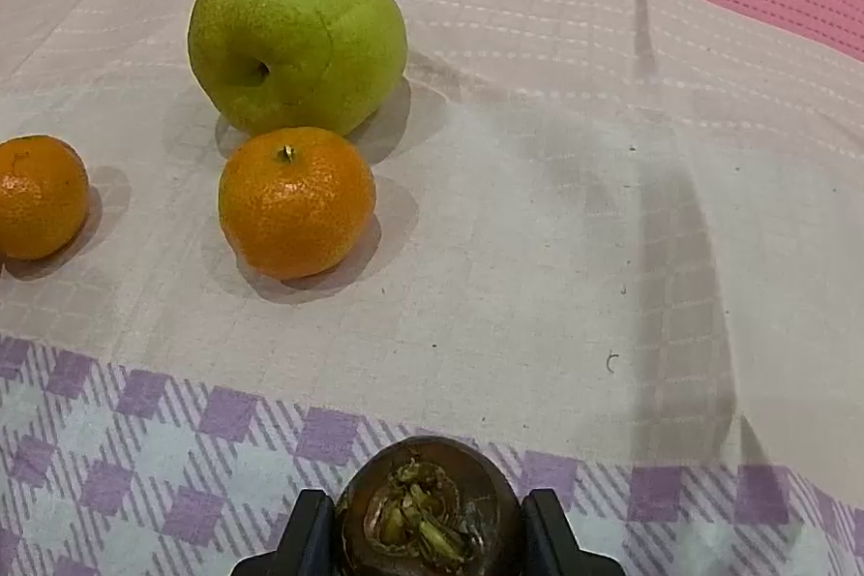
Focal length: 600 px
**Question:** Should I tell a person facing the camera to turn to their right from the orange at (x=295, y=190) to find the dark fruit at (x=430, y=522)?
[1] no [2] yes
**Answer:** 1

**Question:** If you pan a magnifier downward starting at the photo's top edge, which of the orange at (x=295, y=190) or the dark fruit at (x=430, y=522) does it pass over first?
[1] the orange [2] the dark fruit
**Answer:** 1

**Question:** After a 180-degree roll of the camera about its lens axis, is the orange at (x=295, y=190) pictured to the right or left of the dark fruit at (x=430, y=522)?
[1] left [2] right
**Answer:** 2

**Question:** If a hand at the photo's centre retreats from the green pear, does it go left or right?
[1] left [2] right
**Answer:** 2

**Question:** Is less or more of the cloth at (x=763, y=260) found on the photo's left half than on its right half?
[1] more [2] less
**Answer:** 2

